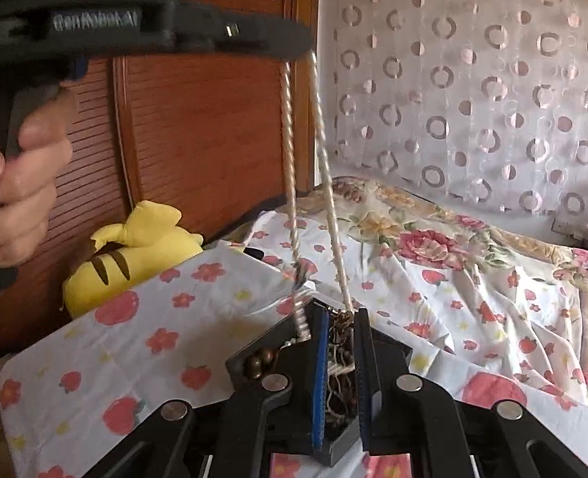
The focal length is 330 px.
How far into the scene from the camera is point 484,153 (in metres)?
1.657

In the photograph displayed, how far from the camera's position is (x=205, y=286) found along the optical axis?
18.87 inches

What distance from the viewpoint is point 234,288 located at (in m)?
0.475

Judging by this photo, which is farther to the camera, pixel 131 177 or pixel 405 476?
pixel 131 177

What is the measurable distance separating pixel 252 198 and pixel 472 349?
98.2 cm

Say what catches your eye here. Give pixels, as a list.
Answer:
- beaded strand (329, 192)

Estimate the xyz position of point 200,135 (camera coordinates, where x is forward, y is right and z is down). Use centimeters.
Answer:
(101.8, -32.0, -34.2)

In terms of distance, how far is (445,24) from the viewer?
1.459 meters

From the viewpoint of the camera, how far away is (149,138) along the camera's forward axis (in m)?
0.873

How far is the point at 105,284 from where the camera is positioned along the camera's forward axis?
0.640 metres

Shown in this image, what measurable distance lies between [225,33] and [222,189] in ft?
3.597

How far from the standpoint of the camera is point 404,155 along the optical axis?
2011 mm

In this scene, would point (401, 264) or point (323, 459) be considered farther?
point (401, 264)

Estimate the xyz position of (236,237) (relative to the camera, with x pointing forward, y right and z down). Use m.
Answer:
(1.051, -0.189, -0.003)

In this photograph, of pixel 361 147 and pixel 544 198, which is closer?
pixel 544 198

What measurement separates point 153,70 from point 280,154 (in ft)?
2.266

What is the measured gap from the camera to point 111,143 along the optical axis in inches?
31.55

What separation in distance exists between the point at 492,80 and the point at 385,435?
199.9 centimetres
